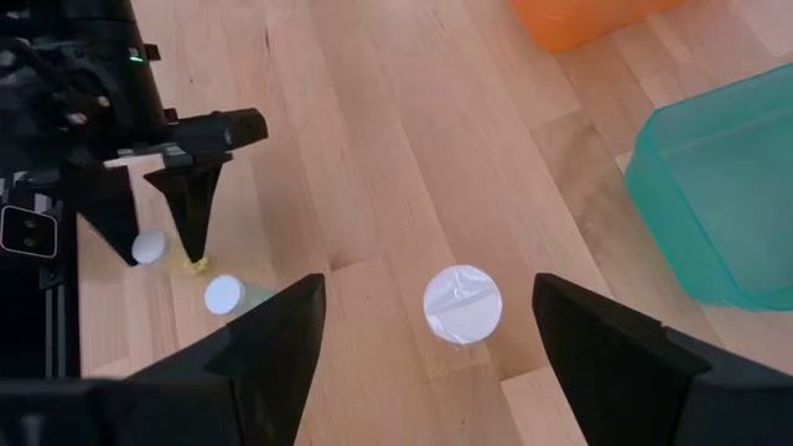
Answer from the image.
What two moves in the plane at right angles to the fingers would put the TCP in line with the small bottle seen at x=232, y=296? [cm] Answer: 12.1 left, 8.7 down
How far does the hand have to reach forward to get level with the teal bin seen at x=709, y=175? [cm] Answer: 18.9
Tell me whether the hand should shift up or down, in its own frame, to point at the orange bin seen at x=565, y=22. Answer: up
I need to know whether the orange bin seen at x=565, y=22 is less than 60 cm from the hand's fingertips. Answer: Yes.
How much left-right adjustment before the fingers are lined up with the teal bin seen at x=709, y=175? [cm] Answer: 21.8 right
